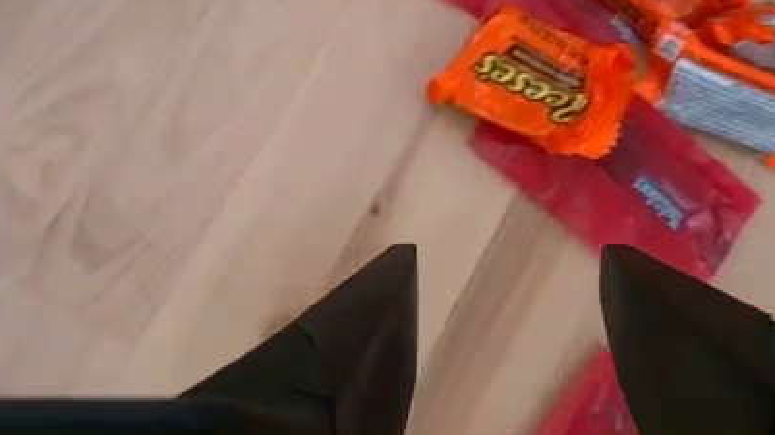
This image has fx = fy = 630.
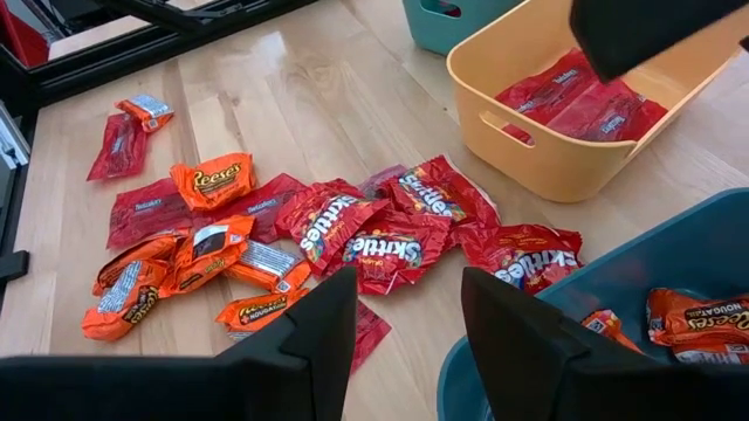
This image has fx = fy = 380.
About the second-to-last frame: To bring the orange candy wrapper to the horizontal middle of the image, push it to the left.
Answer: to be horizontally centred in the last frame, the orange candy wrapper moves right.
